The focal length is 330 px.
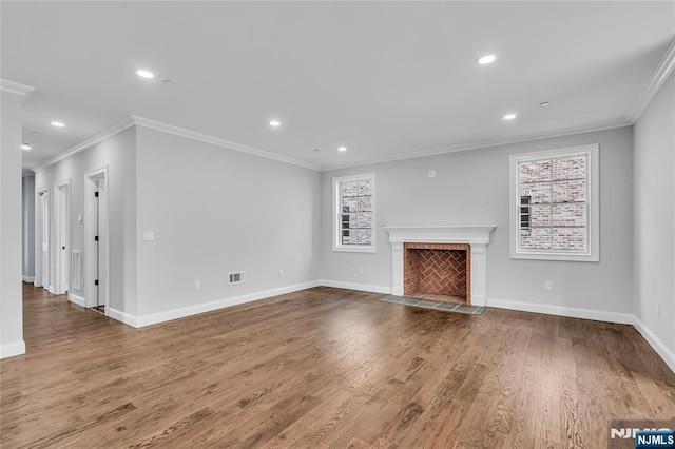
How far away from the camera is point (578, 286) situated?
458 centimetres

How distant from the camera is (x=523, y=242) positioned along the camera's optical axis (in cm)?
507

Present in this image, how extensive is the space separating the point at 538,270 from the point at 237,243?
4.72m

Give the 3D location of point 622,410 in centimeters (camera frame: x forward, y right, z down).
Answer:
(222, 195, 127)

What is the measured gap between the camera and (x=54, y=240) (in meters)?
6.23

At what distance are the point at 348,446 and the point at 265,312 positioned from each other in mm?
3257

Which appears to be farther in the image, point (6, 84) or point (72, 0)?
point (6, 84)

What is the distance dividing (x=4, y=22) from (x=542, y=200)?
6.13 m

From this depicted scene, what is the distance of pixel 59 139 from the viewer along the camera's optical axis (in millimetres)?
5082

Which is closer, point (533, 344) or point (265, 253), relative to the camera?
point (533, 344)

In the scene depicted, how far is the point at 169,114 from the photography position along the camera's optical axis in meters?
4.02

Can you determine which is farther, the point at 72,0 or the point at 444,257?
the point at 444,257

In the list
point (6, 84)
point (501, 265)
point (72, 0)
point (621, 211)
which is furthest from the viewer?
point (501, 265)

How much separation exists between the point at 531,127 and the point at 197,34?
423 centimetres

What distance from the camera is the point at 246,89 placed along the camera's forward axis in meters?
3.31

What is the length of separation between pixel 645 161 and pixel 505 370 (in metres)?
2.90

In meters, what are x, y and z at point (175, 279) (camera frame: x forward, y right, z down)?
(4.56, -2.27, 0.78)

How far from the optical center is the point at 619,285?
434cm

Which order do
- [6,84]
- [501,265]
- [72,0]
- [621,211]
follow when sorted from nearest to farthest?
[72,0] → [6,84] → [621,211] → [501,265]

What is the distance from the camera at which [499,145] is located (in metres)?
5.22

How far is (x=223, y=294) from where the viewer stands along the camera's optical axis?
519 centimetres

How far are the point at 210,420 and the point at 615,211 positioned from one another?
5.29m

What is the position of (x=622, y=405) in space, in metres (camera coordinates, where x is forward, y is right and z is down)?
(2.28, 2.00, 1.27)
